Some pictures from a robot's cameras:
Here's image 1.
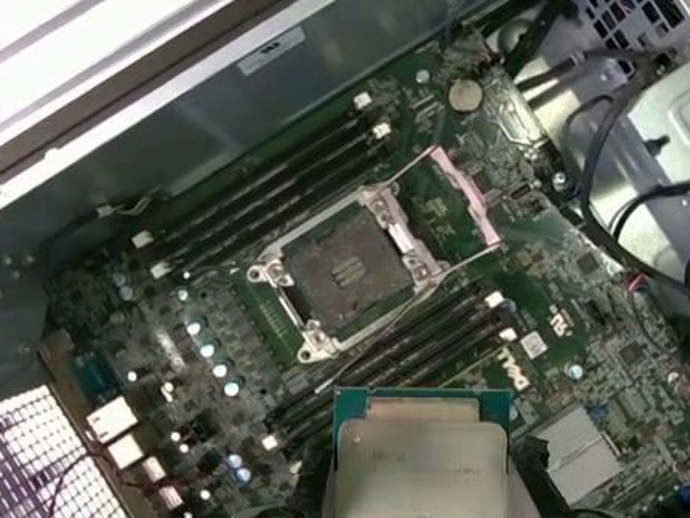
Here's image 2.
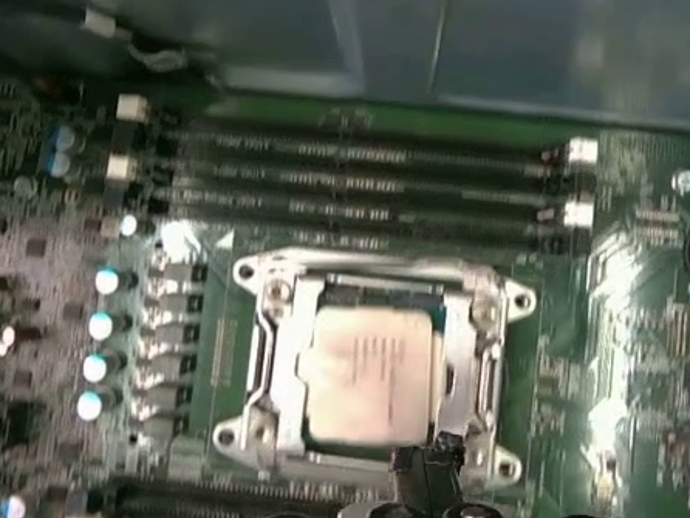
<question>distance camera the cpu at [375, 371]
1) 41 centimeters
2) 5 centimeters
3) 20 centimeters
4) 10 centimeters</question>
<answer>3)</answer>
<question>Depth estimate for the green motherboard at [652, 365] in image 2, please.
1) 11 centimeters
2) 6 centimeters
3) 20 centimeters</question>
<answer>3)</answer>
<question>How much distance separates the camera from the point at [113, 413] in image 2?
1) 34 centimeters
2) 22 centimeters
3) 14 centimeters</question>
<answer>2)</answer>
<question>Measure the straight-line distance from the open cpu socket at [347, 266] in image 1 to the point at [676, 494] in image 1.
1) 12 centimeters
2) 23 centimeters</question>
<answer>2)</answer>
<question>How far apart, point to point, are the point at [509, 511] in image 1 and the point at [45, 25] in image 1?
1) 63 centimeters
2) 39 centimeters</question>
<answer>2)</answer>
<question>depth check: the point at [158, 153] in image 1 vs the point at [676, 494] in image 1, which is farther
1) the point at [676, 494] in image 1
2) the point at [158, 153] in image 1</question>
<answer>1)</answer>
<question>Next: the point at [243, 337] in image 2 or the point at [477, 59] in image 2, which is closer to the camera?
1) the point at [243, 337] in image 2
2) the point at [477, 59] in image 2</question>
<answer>2)</answer>
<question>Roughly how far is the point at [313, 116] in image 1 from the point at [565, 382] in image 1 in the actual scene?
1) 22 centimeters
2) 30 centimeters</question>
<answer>1)</answer>
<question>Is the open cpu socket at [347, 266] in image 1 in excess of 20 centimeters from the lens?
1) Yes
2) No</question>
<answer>1)</answer>
